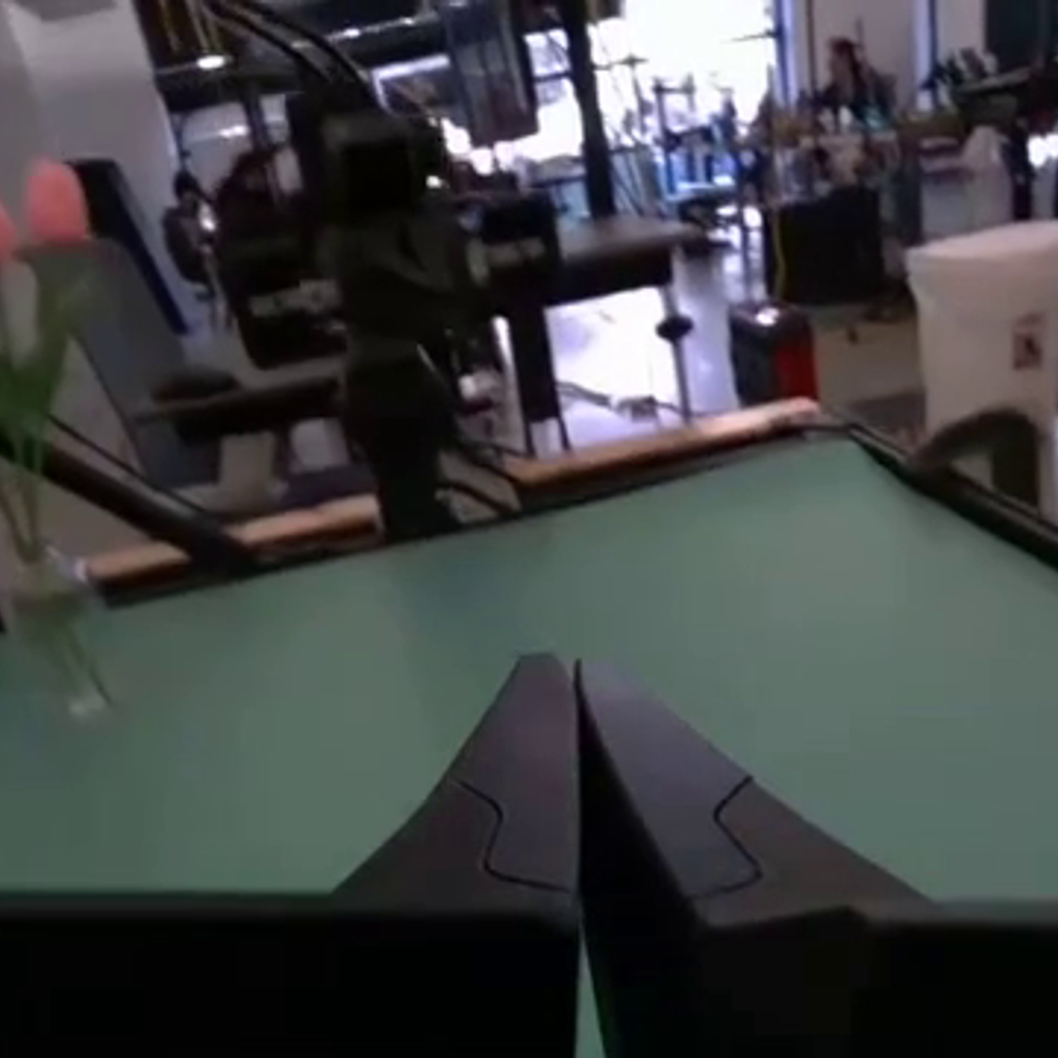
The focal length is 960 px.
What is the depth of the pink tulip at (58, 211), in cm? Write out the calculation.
Actual size ≈ 4.5 cm
Edge pixels: (58, 163), (58, 242)
Size in pixels = 242 − 163 = 79 px
Depth = focal length × actual size ÷ size in pixels = 960 × 4.5 ÷ 79 = 54.7 cm
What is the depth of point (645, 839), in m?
0.068
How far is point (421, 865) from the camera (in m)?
0.061
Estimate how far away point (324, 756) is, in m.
0.522
